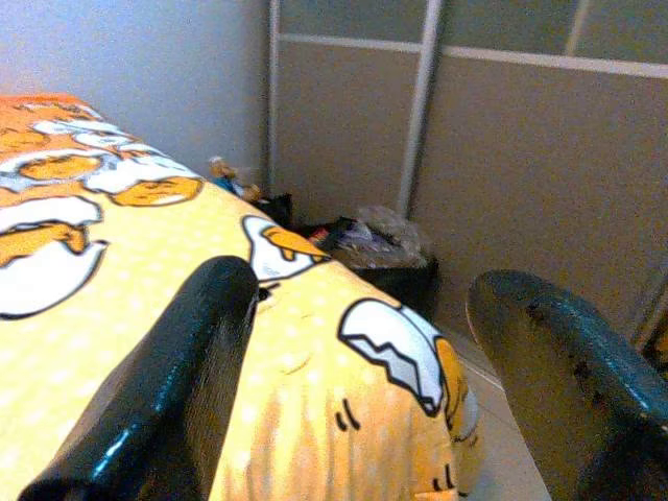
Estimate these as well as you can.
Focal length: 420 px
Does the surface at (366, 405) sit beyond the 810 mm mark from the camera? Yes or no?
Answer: No.
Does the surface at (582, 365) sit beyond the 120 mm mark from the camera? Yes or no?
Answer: No.
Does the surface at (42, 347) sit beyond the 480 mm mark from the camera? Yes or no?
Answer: No.
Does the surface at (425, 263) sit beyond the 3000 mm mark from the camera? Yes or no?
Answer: No.
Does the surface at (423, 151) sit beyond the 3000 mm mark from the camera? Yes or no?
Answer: No.
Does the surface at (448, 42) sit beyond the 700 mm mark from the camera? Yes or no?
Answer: Yes.
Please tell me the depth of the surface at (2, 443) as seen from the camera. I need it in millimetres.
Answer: 244
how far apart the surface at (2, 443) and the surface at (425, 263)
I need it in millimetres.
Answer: 948
